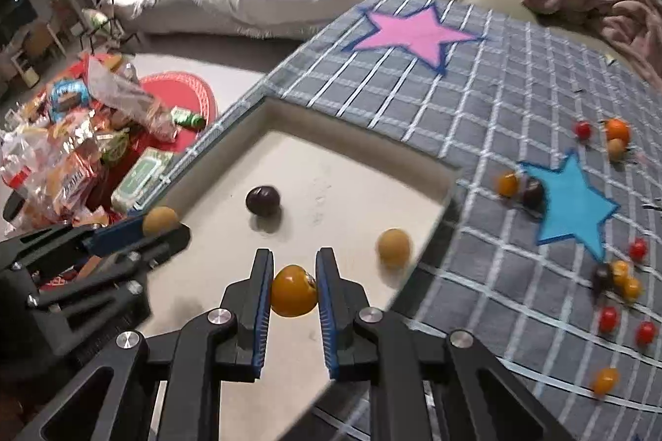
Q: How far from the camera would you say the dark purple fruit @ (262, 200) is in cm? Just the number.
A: 24.1
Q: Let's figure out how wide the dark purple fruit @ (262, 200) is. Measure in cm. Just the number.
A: 2.9
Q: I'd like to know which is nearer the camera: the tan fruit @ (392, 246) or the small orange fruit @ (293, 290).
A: small orange fruit
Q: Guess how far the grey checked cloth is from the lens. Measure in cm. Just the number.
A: 29.3
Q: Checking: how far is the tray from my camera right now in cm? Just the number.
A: 26.9
